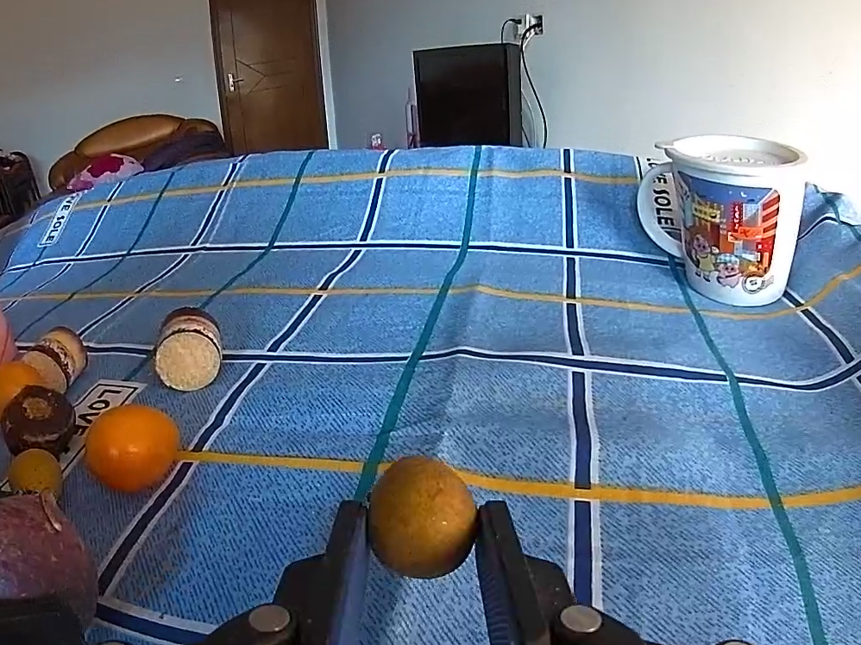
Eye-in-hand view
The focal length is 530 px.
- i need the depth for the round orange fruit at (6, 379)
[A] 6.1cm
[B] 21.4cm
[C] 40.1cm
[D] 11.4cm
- B
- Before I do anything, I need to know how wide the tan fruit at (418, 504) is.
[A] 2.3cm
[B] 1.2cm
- A
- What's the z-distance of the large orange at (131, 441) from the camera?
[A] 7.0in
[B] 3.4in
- A
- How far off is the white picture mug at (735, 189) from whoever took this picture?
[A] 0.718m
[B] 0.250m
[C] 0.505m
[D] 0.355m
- B
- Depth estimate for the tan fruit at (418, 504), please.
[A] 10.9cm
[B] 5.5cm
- A
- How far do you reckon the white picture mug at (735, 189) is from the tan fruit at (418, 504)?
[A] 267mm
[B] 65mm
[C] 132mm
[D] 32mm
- A
